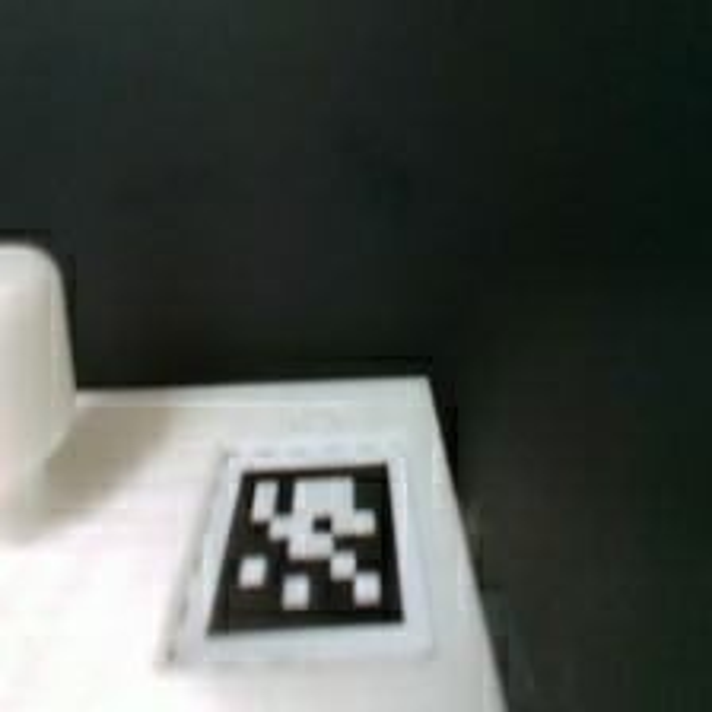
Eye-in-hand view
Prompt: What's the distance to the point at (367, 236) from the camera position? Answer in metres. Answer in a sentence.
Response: From the lens, the point at (367, 236) is about 0.087 m away.

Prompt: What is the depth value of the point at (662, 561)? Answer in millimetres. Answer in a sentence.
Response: The point at (662, 561) is at a depth of 101 mm.

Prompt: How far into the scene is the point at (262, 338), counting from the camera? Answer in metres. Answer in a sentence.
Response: The point at (262, 338) has a depth from the camera of 0.089 m.

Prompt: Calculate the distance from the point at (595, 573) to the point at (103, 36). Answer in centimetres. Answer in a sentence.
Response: The segment joining the point at (595, 573) and the point at (103, 36) has a length of 10.5 cm.

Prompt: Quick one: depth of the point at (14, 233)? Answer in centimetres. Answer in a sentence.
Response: The camera sees the point at (14, 233) at a depth of 8.5 cm.

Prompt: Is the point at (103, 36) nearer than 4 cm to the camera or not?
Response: no

